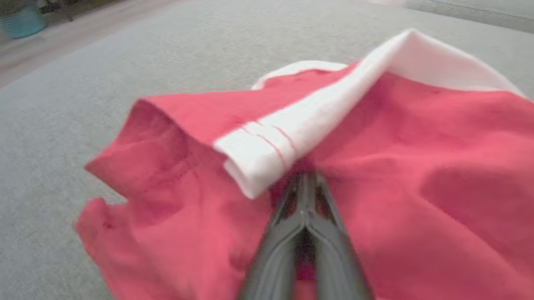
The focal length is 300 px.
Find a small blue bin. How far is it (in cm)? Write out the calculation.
Position in the image: (23, 23)
Opposite edges: (3, 29), (41, 15)
Apparent size = √((41 - 3)² + (29 - 15)²) = 40 px
Actual size ≈ 19.0 cm
Depth = focal length · actual size / apparent size = 300 · 19.0 / 40 = 142.5 cm
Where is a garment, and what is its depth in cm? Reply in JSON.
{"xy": [428, 140], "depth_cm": 12.7}
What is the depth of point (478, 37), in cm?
27.5
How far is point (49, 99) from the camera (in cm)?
28.0
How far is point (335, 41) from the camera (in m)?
0.287
